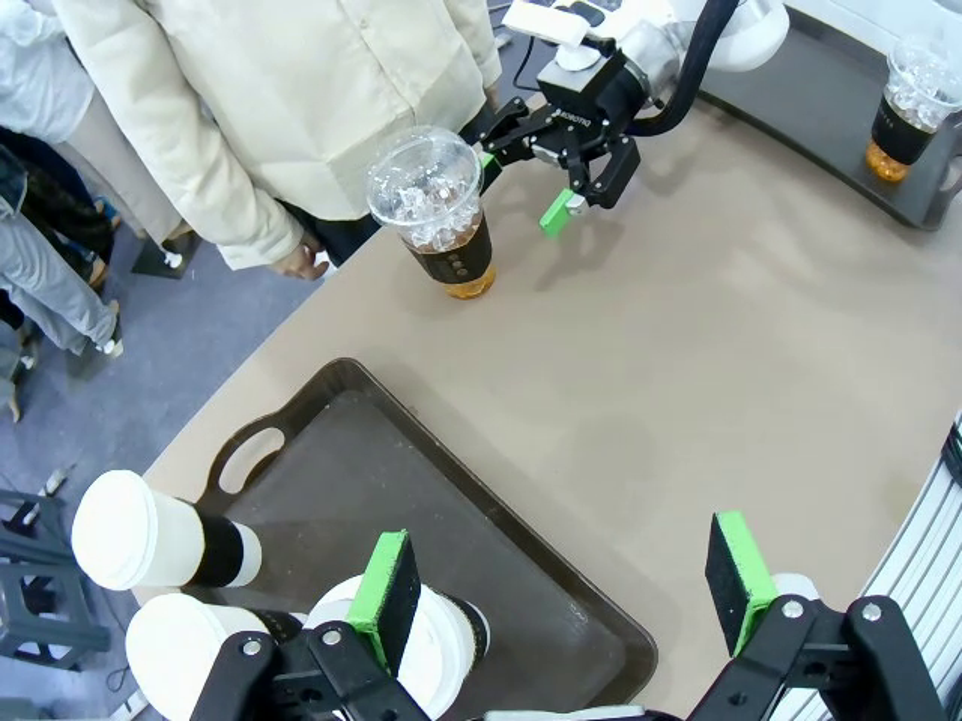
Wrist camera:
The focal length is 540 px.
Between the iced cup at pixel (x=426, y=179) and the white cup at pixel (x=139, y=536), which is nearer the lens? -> the white cup
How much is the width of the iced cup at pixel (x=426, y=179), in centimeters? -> about 8.1 cm
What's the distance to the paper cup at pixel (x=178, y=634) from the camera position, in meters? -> about 0.280 m
